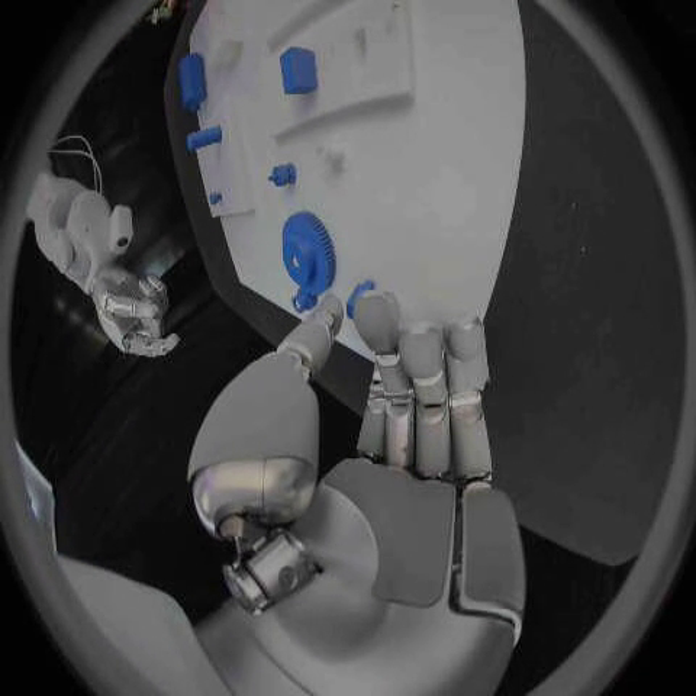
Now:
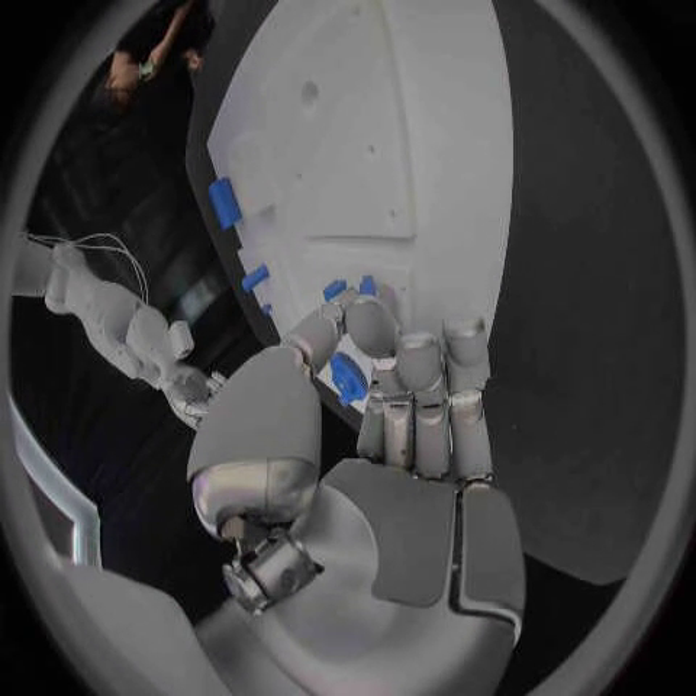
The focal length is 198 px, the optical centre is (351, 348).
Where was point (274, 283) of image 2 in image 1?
[228, 148]
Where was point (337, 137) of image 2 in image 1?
out of view
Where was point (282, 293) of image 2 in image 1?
[234, 158]
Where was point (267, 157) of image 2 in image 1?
out of view
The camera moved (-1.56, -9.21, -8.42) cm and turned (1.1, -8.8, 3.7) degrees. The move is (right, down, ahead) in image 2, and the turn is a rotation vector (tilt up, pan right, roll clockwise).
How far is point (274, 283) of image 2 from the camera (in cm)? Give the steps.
In image 1: (228, 148)
Lens distortion: too large to triangulate
Depth ≈ 25.5 cm
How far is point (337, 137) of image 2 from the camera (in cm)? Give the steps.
In image 1: out of view, so can't triangulate
Depth ≈ 9.2 cm
